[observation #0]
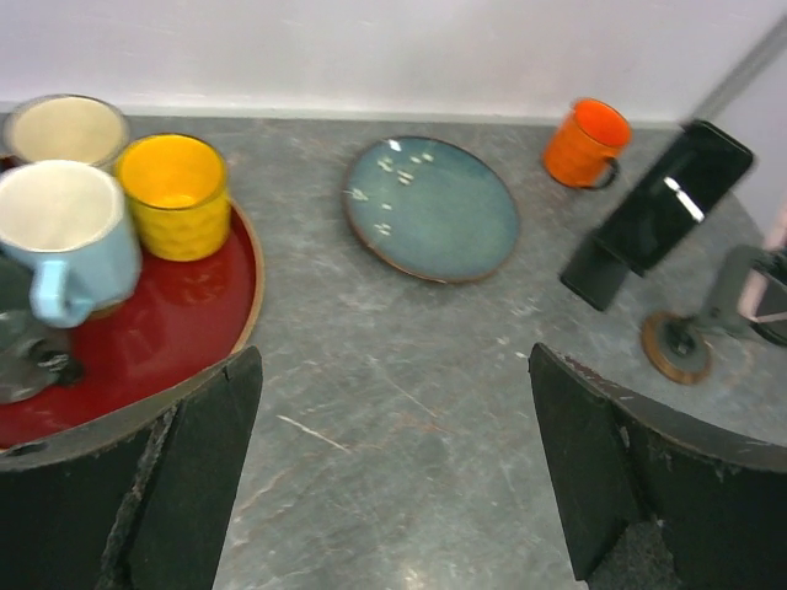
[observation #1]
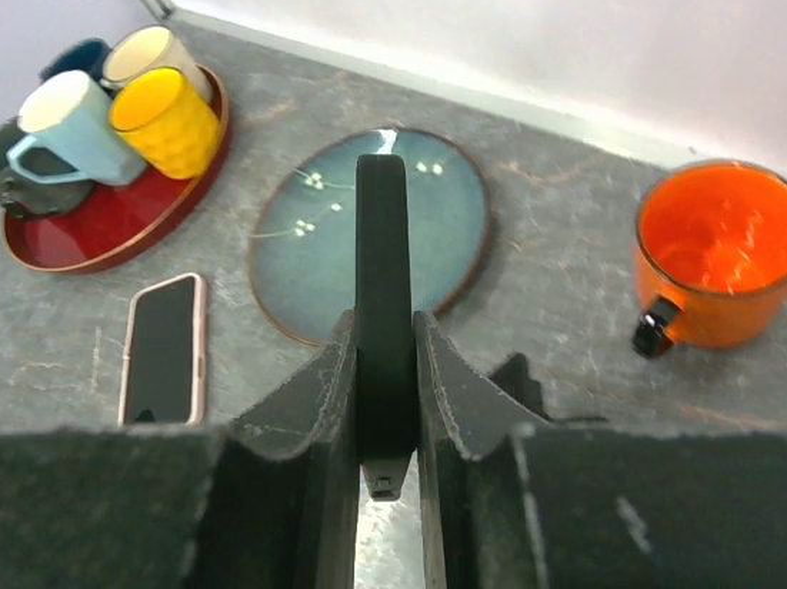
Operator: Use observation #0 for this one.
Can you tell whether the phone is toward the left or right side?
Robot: right
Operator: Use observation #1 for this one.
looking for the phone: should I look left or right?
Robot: left
